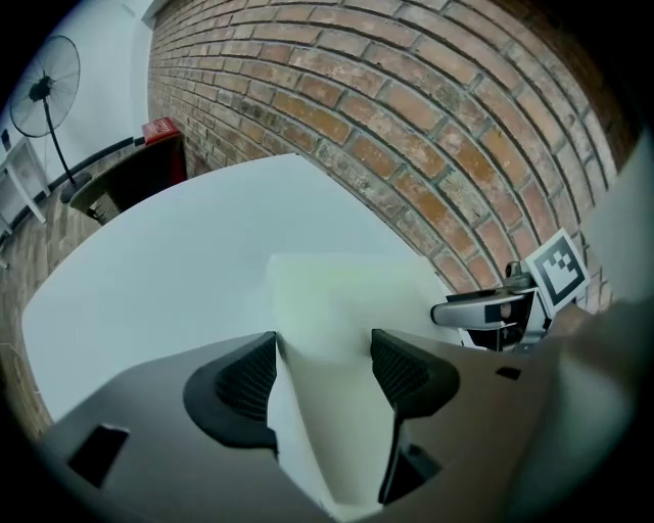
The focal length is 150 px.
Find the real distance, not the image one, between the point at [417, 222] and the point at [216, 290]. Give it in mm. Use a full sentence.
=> A straight line from the point at [417, 222] to the point at [216, 290] would be 375 millimetres long.
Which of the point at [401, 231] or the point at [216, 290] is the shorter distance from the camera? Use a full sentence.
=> Looking at the point at [401, 231] and the point at [216, 290], the camera sits closer to the point at [216, 290].
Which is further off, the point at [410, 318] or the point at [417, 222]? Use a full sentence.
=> Comparing how far the point at [410, 318] and the point at [417, 222] are from the camera, the farther is the point at [417, 222].
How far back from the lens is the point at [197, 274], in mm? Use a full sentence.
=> The distance between the lens and the point at [197, 274] is 144 millimetres.
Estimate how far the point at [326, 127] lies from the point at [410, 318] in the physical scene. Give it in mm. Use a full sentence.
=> The segment joining the point at [410, 318] and the point at [326, 127] has a length of 383 millimetres.
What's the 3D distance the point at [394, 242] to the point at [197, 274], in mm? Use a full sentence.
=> Measured in 3D, the distance from the point at [394, 242] to the point at [197, 274] is 355 millimetres.
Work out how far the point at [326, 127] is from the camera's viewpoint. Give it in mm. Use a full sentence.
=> The camera depth at the point at [326, 127] is 277 millimetres.
